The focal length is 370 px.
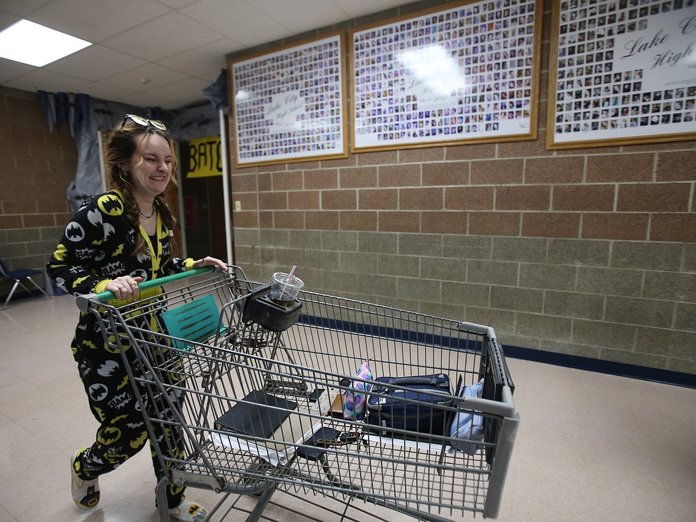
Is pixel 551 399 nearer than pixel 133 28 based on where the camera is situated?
Yes

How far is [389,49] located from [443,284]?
197cm

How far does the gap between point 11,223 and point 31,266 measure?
0.62 meters

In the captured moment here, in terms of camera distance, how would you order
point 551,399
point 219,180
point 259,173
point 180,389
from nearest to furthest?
point 180,389 → point 551,399 → point 259,173 → point 219,180

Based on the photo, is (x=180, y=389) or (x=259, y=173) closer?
(x=180, y=389)

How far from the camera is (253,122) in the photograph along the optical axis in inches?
146

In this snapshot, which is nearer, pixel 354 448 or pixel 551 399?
pixel 354 448

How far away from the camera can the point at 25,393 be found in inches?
92.4

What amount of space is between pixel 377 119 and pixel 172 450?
2758mm

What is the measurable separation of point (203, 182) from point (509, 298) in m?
6.15

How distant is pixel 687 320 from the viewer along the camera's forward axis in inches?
93.2

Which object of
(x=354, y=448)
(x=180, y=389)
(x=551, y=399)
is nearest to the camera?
(x=180, y=389)

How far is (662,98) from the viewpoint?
2.27 meters

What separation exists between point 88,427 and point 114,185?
1.51 metres

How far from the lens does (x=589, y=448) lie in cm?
181

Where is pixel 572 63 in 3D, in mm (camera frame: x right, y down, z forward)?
(1488, -1312, 2451)

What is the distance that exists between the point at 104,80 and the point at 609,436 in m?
5.93

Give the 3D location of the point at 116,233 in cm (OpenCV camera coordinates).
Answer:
(-77, -9, 121)

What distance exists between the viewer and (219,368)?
121 cm

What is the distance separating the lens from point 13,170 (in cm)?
470

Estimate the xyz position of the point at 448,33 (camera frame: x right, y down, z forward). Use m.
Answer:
(0.75, -1.71, 2.76)

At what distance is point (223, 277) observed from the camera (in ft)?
4.92

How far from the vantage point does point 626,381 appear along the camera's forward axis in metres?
2.47
